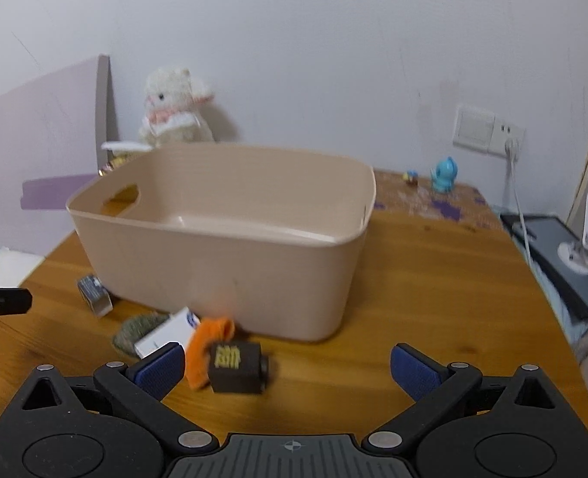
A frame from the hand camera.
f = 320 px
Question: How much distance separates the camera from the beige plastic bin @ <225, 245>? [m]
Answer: 0.214 m

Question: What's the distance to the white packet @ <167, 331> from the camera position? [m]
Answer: 0.237 m

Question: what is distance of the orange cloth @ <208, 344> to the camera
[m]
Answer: 0.234 m

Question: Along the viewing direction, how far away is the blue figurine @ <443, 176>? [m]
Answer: 0.563 m

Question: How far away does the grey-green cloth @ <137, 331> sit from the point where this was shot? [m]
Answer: 0.245 m

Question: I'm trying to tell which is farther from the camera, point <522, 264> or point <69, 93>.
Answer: point <69, 93>

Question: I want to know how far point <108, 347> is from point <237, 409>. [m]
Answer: 0.142 m

